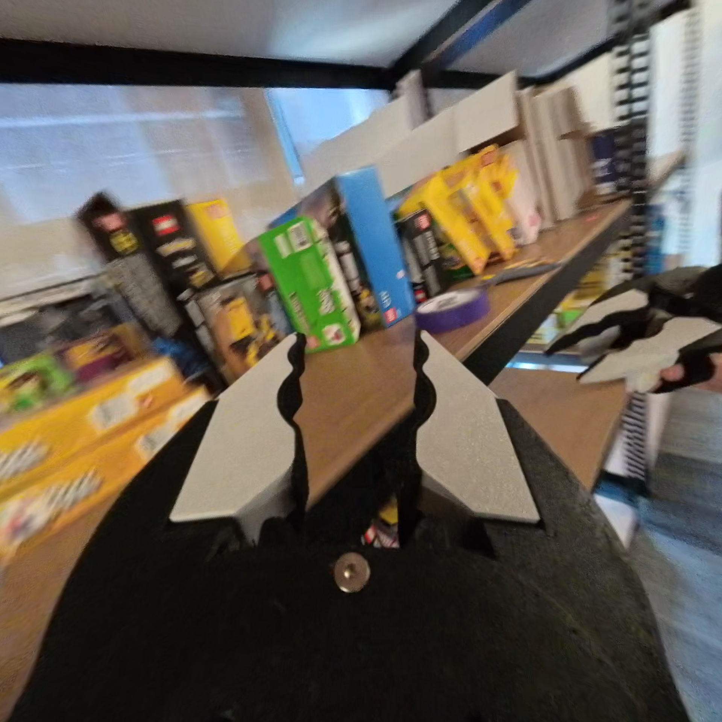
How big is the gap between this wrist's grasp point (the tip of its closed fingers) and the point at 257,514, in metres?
0.10

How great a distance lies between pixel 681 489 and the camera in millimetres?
1220

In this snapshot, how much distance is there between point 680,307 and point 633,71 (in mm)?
786

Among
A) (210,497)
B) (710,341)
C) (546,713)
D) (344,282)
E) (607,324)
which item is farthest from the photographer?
(344,282)

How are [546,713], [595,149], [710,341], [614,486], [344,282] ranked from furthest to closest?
1. [614,486]
2. [595,149]
3. [344,282]
4. [710,341]
5. [546,713]

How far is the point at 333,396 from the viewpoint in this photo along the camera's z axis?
318 mm

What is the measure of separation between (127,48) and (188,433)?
2.881ft

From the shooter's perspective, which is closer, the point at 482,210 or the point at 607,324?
the point at 607,324

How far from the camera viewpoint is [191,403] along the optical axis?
340 millimetres

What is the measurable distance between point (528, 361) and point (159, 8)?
145.1 cm

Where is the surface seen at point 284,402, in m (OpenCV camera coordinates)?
(-0.024, 0.013, 0.096)

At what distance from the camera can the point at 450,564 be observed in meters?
0.05

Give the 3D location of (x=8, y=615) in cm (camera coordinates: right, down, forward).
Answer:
(-22.4, 16.2, 19.3)

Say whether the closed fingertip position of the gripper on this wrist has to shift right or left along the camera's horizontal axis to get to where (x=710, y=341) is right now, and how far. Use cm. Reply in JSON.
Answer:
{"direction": "right", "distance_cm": 25.4}

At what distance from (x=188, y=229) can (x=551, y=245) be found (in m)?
0.63

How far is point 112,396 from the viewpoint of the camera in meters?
0.29

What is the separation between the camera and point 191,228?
428mm

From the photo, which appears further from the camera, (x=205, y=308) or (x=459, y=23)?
(x=459, y=23)

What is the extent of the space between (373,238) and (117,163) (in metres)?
0.57

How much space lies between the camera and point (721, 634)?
85.4cm

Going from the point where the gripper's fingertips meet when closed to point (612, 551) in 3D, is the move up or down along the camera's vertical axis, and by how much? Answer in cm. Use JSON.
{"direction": "down", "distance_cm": 5.0}

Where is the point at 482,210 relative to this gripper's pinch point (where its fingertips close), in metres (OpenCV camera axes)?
(0.216, -0.254, 0.387)

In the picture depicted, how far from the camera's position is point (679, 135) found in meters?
2.12

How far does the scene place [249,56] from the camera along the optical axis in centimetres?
71.1

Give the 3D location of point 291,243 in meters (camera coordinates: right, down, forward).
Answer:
(-0.097, -0.163, 0.421)

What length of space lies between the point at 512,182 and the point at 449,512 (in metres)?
0.70

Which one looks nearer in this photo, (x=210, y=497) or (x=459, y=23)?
(x=210, y=497)
